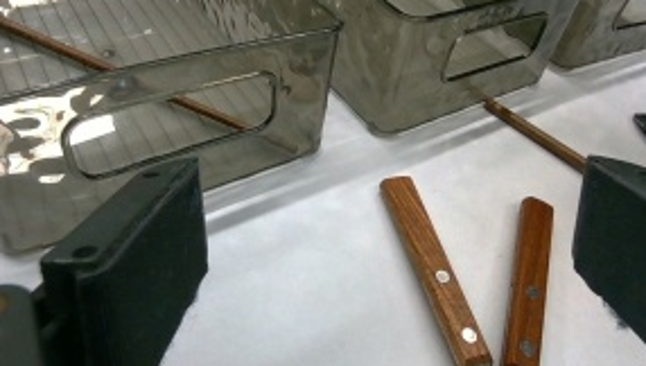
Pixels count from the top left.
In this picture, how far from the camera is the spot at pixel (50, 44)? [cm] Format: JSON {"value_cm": 29.7}
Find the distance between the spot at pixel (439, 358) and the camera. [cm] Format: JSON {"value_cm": 19.3}
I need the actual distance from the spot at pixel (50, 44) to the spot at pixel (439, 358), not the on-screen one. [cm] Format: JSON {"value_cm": 27.8}
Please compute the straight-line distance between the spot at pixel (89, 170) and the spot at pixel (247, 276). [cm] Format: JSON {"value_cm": 9.6}
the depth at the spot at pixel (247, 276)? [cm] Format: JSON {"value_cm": 20.9}
